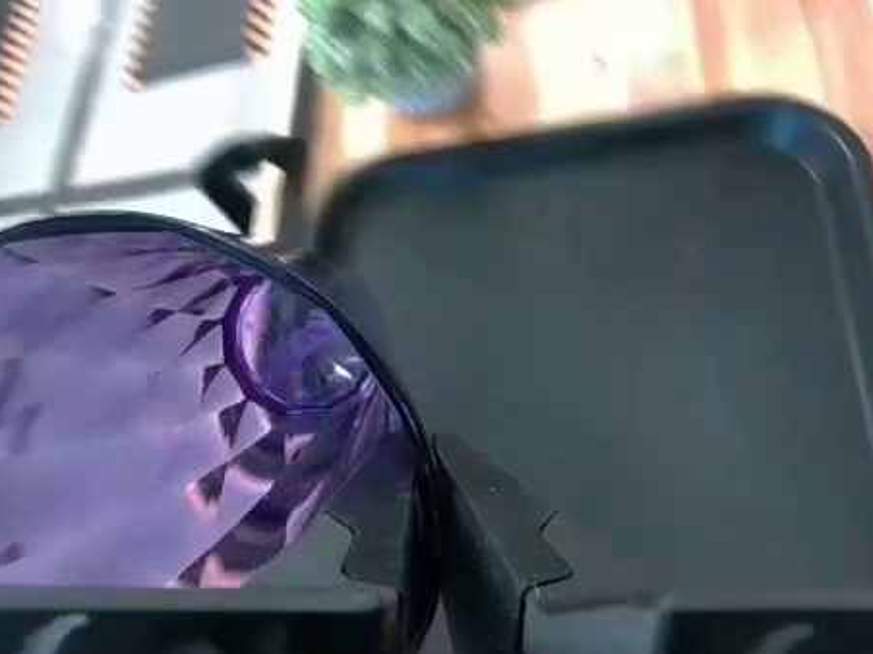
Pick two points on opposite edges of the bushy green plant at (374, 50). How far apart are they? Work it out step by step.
True span ≈ 11.6 cm
Opposite edges: (306, 50), (477, 50)
Span in pixels = 477 - 306 = 171 px
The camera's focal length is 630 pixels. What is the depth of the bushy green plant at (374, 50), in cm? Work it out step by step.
Depth = focal length · true span / span in pixels = 630 · 11.6 / 171 = 42.7 cm
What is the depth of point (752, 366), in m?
0.36
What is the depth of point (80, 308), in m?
0.12
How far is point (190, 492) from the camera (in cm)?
13.8
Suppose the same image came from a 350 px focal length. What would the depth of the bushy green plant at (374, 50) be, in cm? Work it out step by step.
Depth = focal length · true span / span in pixels = 350 · 11.6 / 171 = 23.7 cm
